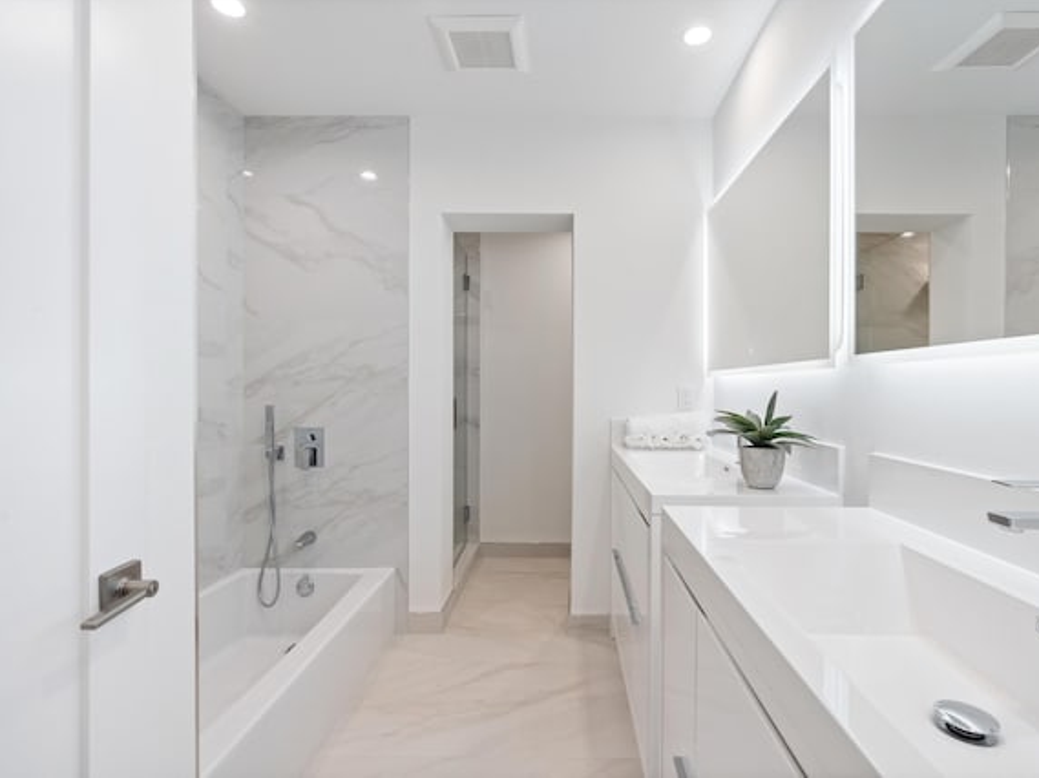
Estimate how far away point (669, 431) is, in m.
2.469
